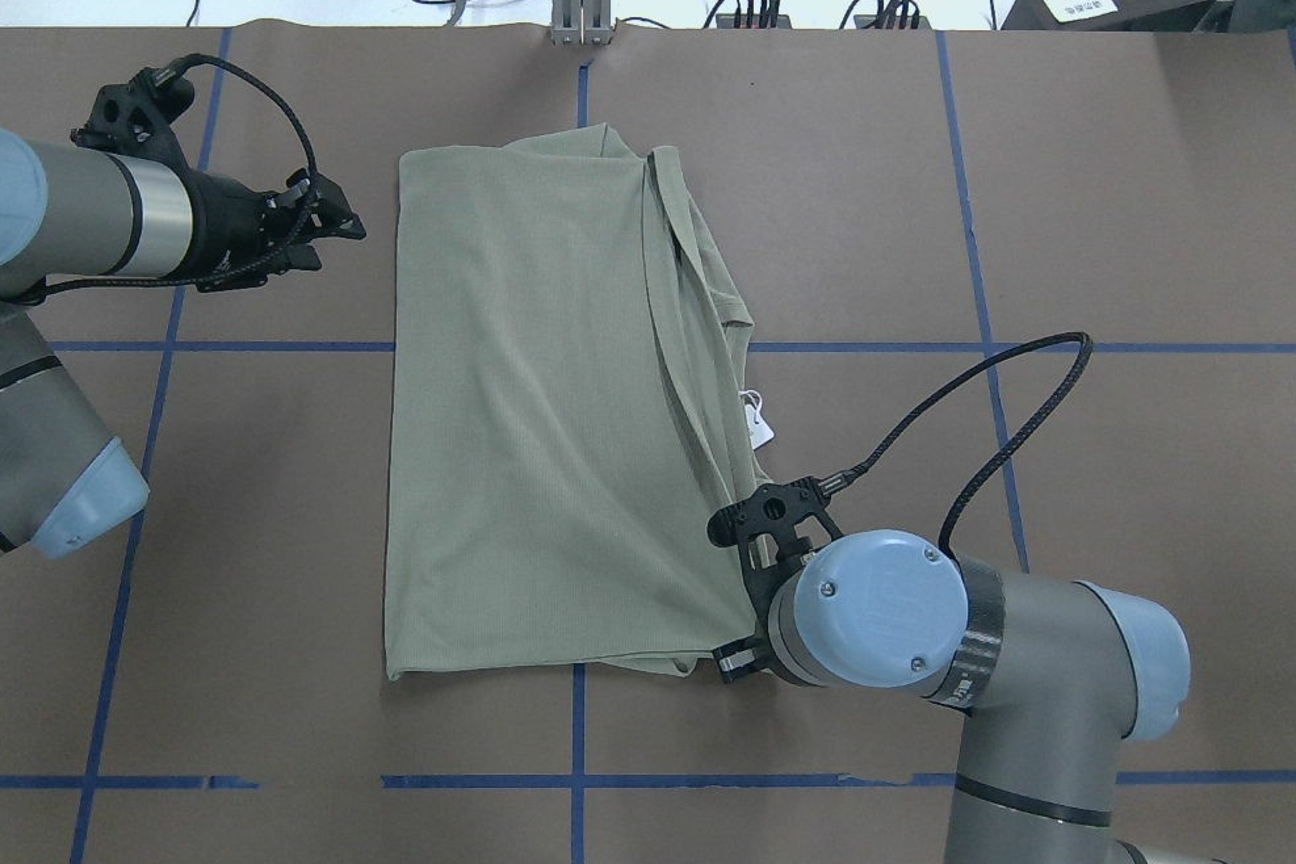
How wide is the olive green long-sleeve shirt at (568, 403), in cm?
33.6
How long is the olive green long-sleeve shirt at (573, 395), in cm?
55.8
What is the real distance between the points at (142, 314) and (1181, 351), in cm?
102.1
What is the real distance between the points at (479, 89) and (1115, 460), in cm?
75.5
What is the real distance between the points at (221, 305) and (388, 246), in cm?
17.3
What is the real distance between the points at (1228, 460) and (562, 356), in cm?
63.5
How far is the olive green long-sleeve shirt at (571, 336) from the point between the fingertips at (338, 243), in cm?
23.4
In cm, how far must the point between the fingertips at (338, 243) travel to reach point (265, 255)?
12.9
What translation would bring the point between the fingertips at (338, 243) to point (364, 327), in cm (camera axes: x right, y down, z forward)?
-1.1, 5.3, 12.8
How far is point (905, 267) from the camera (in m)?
0.94
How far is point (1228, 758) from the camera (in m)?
0.77
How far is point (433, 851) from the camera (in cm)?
73.6
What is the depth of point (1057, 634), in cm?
45.5
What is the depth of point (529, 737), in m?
0.77
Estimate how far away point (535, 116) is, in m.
0.99
